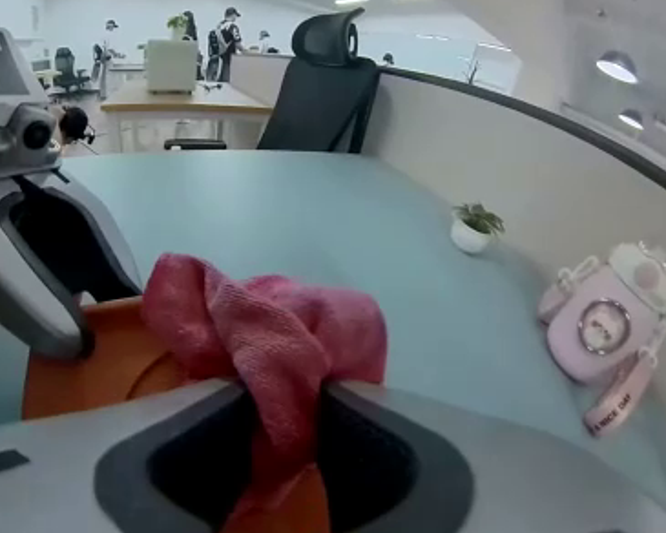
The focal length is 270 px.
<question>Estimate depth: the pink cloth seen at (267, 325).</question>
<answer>around 4.0 in</answer>
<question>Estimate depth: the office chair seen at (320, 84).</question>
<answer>around 28.8 in</answer>
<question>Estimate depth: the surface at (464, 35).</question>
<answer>around 140.9 in</answer>
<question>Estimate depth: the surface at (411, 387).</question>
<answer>around 9.0 in</answer>
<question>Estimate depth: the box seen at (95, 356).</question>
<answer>around 3.9 in</answer>
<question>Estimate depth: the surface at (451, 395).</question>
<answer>around 9.1 in</answer>
